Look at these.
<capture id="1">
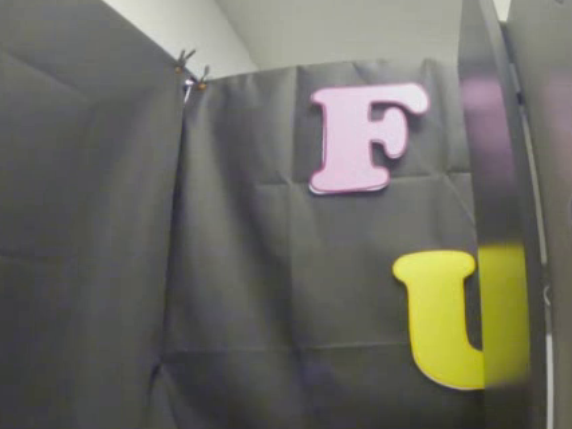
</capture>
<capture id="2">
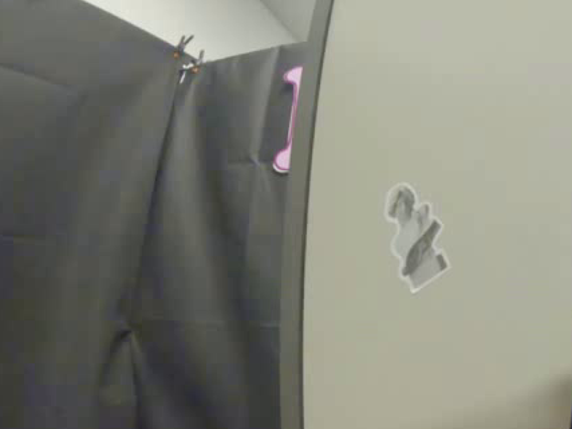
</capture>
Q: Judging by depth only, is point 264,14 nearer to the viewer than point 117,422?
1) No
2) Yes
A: 1)
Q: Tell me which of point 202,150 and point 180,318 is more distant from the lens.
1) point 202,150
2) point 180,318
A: 1)
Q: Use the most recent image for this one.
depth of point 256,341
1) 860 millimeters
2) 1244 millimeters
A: 1)
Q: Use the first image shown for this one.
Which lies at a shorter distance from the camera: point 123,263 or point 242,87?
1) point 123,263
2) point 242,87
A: 1)
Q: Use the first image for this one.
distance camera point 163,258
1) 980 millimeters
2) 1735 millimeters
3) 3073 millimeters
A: 1)
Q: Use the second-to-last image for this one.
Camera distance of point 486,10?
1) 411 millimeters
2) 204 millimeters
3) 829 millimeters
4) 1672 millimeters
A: 1)
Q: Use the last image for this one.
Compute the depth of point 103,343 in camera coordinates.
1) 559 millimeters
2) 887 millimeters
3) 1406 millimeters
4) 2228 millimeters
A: 2)
